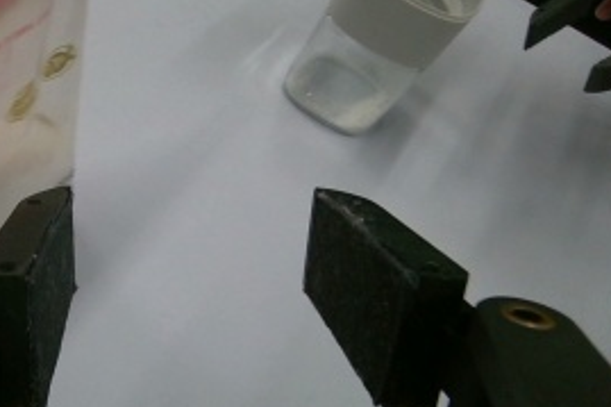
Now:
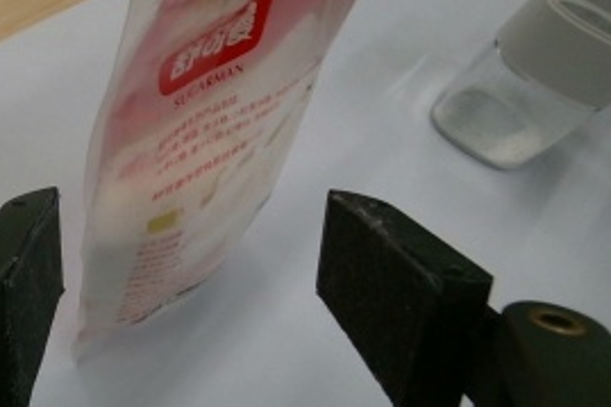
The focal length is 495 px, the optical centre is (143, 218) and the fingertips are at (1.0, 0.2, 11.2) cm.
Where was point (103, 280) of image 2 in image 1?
out of view
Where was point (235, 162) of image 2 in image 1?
out of view
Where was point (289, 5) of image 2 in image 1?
out of view
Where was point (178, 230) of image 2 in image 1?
out of view
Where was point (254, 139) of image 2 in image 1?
out of view
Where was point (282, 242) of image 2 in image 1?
[118, 221]
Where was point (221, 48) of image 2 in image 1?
out of view
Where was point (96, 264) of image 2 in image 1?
out of view
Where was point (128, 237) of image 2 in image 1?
out of view
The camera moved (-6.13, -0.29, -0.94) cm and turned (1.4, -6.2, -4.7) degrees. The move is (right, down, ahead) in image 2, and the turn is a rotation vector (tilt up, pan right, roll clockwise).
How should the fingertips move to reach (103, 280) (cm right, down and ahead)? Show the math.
In image 1: out of view, so can't triangulate
Depth by eye: about 17.3 cm
Right of the camera = (x - centre x) * depth / focal length = (103 - 143) * 17.3 / 495 = -1.4 cm
Down from the camera = (y - centre y) * depth / focal length = (280 - 218) * 17.3 / 495 = 2.2 cm
From the fingertips = (right, down, depth) - fingertips = (-1.4, 2.2, 17.3) - (1.0, 0.2, 11.2) = (-2.4, 2.0, 6.1) cm
Between the fingers? no
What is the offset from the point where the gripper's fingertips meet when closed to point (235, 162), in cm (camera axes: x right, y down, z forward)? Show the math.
In image 1: out of view, so can't triangulate
Depth by eye: about 15.6 cm
Right of the camera = (x - centre x) * depth / focal length = (235 - 143) * 15.6 / 495 = 2.9 cm
Down from the camera = (y - centre y) * depth / focal length = (162 - 218) * 15.6 / 495 = -1.8 cm
From the fingertips = (right, down, depth) - fingertips = (2.9, -1.8, 15.6) - (1.0, 0.2, 11.2) = (1.9, -2.0, 4.4) cm
Between the fingers? no
